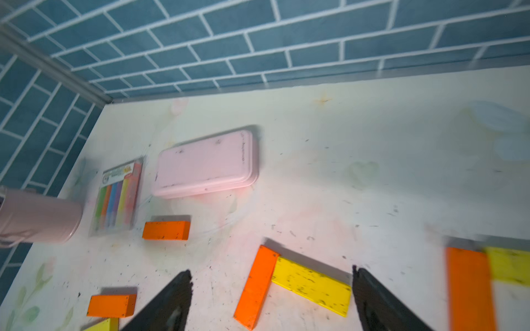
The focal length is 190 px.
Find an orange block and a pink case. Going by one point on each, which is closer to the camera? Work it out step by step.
Orange block: at (258, 282), depth ≈ 24.1 cm
Pink case: at (212, 164), depth ≈ 31.0 cm
Comparison: 24.1 < 31.0
Closer: orange block
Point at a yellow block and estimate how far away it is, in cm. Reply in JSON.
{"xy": [328, 292], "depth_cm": 21.3}
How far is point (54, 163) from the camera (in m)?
0.507
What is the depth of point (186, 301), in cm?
8.9
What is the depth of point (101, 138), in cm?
50.8
